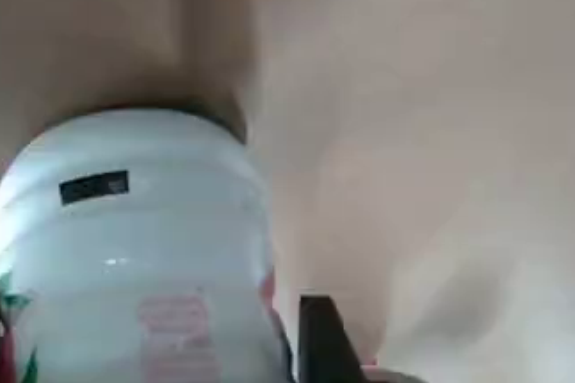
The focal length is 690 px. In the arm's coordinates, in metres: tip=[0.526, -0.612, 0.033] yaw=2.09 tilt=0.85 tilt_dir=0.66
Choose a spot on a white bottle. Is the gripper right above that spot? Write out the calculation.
White bottle: at (145, 376)
Spot straight below the gripper: (134, 177)
Offset right in the image ~ -0.003 m
Offset up in the image ~ 0.032 m, ignoring height (the point only appears below the landing spot because of the viewpoint)
Image right, in the arm's axes = (cos(yaw), sin(yaw)) = (cos(2.09), sin(2.09)) = (-0.496, 0.868)
Image up, in the arm's axes = (-sin(yaw), cos(yaw)) = (-0.868, -0.496)
Move = offset right * image right + offset up * image up = -0.003 * (-0.496, 0.868) + 0.032 * (-0.868, -0.496) = (-0.026, -0.018) m
Target = tip + move = (0.526, -0.612) + (-0.026, -0.018) = (0.500, -0.630) m
Length of the move = sqrt((-0.026)**2 + (-0.018)**2) = 0.032 m
Lined up (within 0.02 m)? 0.032 >= 0.02, so no
